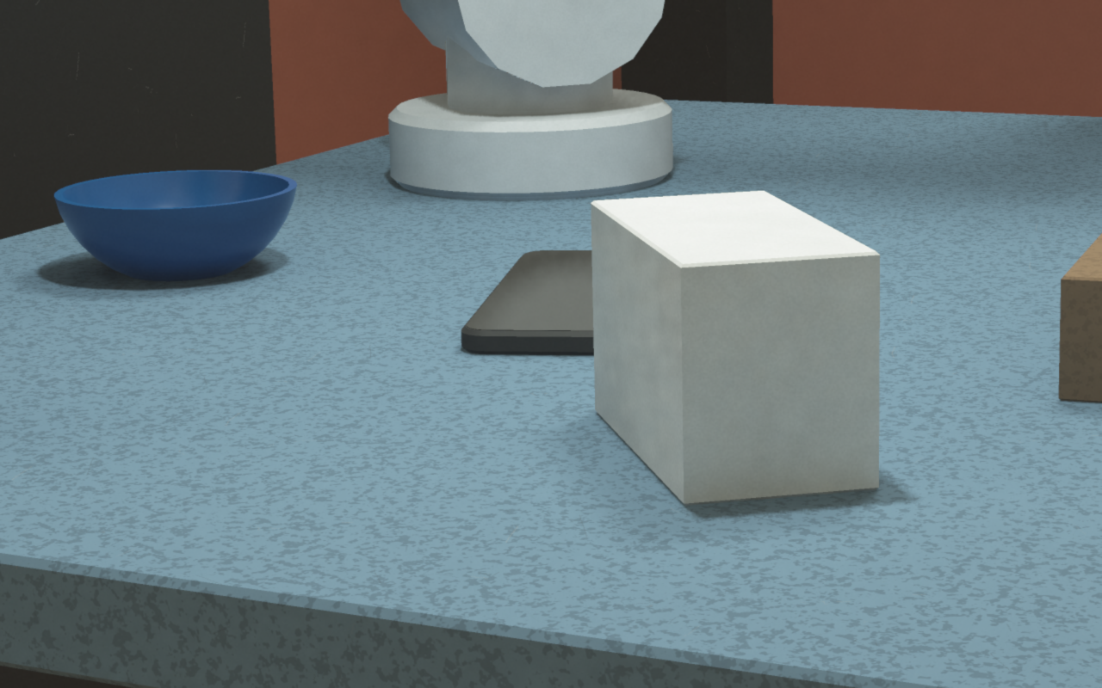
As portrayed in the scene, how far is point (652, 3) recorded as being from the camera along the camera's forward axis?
114.3cm

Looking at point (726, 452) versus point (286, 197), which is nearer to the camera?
point (726, 452)

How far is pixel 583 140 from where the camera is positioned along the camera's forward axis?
3.722 ft

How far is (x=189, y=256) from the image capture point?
96.1 cm

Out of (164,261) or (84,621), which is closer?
(84,621)

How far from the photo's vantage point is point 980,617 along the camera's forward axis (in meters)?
0.577

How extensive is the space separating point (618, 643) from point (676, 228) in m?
0.170

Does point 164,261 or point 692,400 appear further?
point 164,261

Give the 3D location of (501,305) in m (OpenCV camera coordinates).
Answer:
(-0.017, -0.013, 0.880)

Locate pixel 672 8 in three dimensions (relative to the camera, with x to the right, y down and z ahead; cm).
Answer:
(16.7, -46.1, 353.6)

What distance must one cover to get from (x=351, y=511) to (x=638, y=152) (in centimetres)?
50.7

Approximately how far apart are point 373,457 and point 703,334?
0.114m

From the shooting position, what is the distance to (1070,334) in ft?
2.494

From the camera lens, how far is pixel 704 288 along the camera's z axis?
0.656 m

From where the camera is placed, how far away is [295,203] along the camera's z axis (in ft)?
3.763

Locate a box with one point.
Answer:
(737,345)

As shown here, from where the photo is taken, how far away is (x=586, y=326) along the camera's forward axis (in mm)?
845

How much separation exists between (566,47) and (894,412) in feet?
1.369
